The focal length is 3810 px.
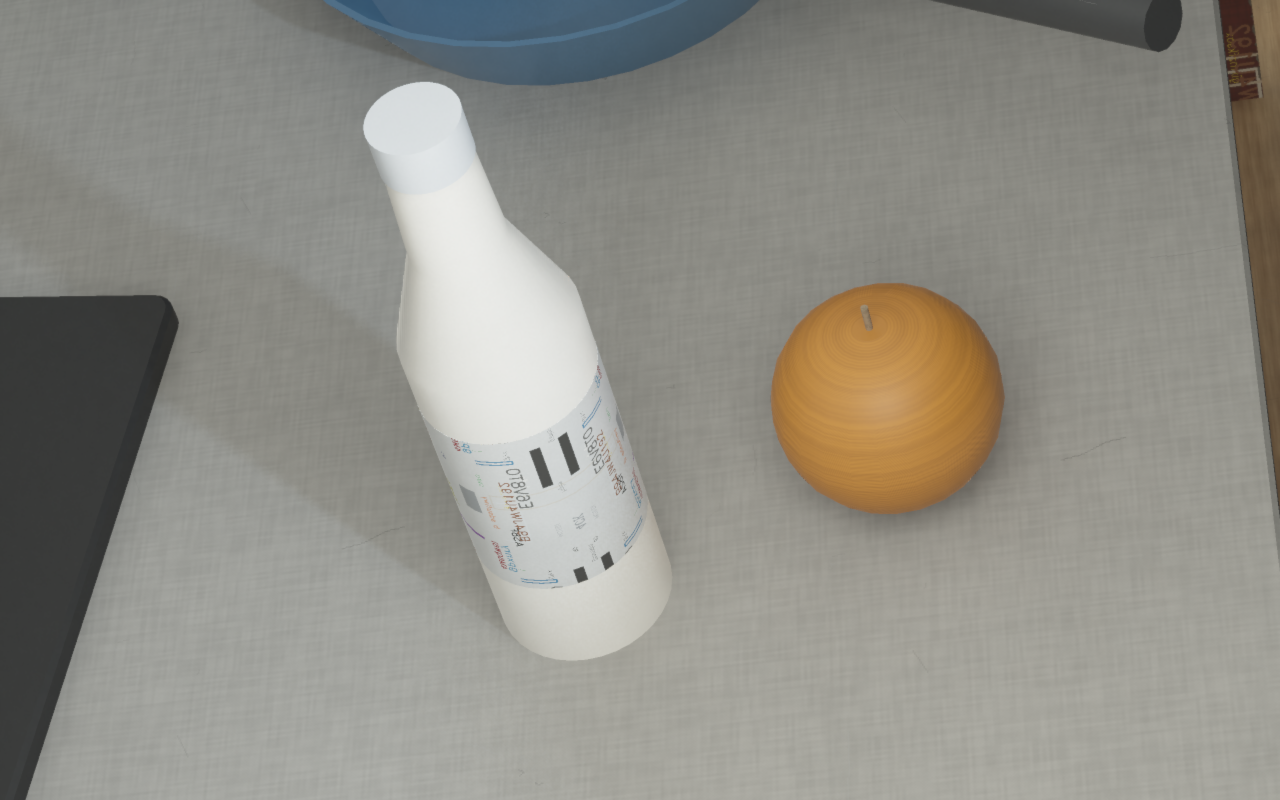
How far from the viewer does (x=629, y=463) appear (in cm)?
124.0

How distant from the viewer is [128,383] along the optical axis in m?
1.390

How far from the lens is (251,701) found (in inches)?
51.05

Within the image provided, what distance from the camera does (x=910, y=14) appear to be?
56.88 inches

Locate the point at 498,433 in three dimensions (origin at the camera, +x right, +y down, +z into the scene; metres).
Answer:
(-0.044, 0.010, 1.189)

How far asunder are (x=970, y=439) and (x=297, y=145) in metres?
0.345

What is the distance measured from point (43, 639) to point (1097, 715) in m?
0.367

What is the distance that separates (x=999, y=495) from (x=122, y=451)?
0.319m

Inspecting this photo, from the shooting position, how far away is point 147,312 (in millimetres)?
1412

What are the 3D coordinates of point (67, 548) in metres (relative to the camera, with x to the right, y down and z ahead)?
(-0.202, 0.052, 1.344)

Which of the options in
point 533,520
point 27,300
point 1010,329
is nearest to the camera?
point 533,520

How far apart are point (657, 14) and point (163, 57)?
0.226 metres

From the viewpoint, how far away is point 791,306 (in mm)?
1361

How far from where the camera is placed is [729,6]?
1.443 meters

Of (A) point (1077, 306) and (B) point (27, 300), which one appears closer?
(A) point (1077, 306)

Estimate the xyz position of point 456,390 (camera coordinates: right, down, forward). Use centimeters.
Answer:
(-5.7, -0.3, 117.7)

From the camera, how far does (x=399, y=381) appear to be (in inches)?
54.26

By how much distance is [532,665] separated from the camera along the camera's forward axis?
1281 mm

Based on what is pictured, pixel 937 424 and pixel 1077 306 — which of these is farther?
pixel 1077 306

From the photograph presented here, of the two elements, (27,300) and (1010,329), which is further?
(27,300)

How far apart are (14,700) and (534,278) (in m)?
0.265

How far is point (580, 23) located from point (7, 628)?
1.098 feet

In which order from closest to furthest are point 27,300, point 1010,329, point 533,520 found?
point 533,520 → point 1010,329 → point 27,300
